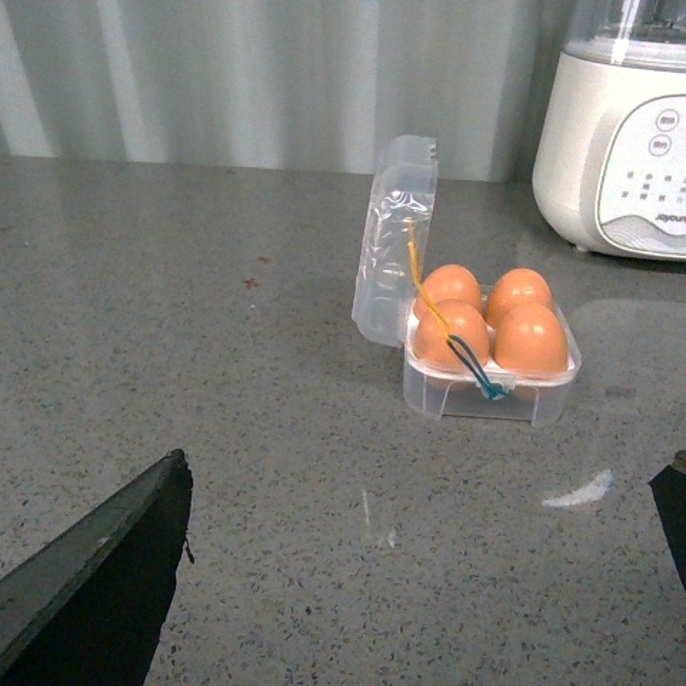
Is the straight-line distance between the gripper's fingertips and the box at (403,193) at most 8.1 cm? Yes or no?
No.
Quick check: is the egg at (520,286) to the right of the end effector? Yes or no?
Yes.
